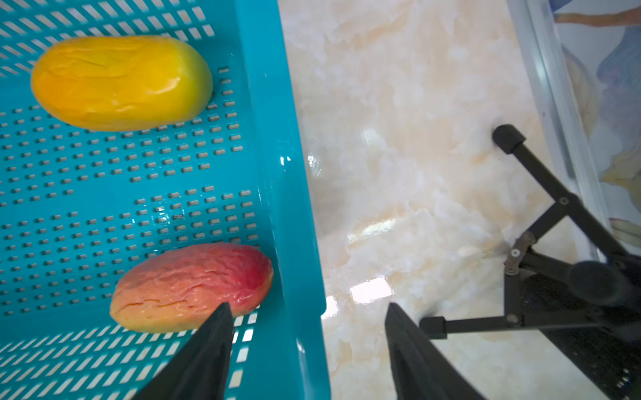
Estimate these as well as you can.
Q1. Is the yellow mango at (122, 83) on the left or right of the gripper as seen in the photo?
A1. In this image, the yellow mango at (122, 83) sits on the gripper's left.

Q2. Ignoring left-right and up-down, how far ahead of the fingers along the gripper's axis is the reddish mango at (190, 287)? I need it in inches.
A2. Counting only the direction the gripper points, the reddish mango at (190, 287) is ahead of the jaw tips by 1.5 in.

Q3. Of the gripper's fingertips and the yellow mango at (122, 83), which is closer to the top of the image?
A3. The yellow mango at (122, 83) is nearer the top of the image than the gripper's fingertips.

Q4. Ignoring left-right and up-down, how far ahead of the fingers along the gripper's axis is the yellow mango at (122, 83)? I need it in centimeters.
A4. Moving straight along its axis, the tool tip reaches the level of the yellow mango at (122, 83) after 8.8 cm.

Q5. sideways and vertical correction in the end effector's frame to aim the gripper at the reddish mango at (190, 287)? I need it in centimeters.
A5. To center the reddish mango at (190, 287) on the tool axis, the gripper moves 7.9 cm left and 2.7 cm down.

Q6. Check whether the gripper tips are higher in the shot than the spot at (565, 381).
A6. Yes.

